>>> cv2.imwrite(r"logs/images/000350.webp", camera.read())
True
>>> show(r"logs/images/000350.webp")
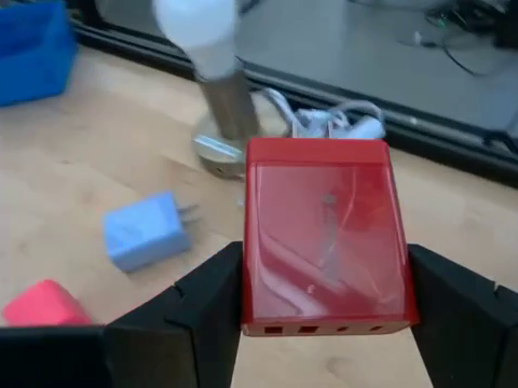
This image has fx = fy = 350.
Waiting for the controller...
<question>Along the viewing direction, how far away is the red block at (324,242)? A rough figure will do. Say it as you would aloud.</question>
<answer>eighty-eight millimetres</answer>
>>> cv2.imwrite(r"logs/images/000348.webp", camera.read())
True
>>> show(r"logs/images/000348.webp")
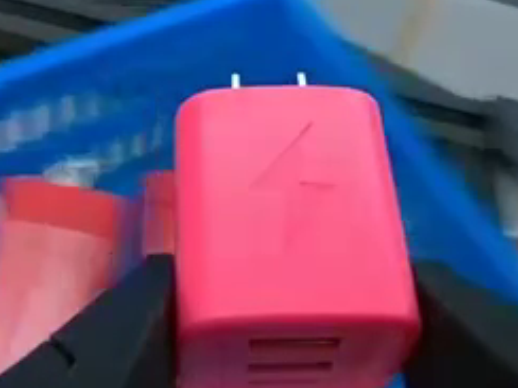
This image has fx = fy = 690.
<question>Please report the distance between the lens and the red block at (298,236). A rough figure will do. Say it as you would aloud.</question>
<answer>eighty-nine millimetres</answer>
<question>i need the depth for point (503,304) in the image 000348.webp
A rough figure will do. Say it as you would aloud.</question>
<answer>eighty-eight millimetres</answer>
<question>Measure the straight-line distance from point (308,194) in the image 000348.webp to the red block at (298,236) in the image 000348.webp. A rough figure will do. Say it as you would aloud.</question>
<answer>seven millimetres</answer>
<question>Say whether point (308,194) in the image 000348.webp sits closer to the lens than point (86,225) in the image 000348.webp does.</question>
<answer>yes</answer>
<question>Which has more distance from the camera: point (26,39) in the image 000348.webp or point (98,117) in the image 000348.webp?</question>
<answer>point (26,39) in the image 000348.webp</answer>
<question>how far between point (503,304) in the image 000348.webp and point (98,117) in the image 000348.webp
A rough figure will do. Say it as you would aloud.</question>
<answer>one hundred six millimetres</answer>
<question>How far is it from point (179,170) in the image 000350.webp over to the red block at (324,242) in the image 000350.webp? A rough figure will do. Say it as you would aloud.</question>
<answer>two hundred sixty-six millimetres</answer>
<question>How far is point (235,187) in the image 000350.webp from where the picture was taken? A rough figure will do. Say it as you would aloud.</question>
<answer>three hundred thirteen millimetres</answer>
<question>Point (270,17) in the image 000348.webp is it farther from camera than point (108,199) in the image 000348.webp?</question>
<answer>yes</answer>
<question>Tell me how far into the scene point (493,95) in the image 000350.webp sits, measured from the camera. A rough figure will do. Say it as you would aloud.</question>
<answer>one thousand three hundred ninety-three millimetres</answer>
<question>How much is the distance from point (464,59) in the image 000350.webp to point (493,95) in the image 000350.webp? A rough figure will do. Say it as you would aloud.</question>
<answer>two hundred eighty millimetres</answer>
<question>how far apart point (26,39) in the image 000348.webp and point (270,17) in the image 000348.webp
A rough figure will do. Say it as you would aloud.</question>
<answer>seventy-seven millimetres</answer>
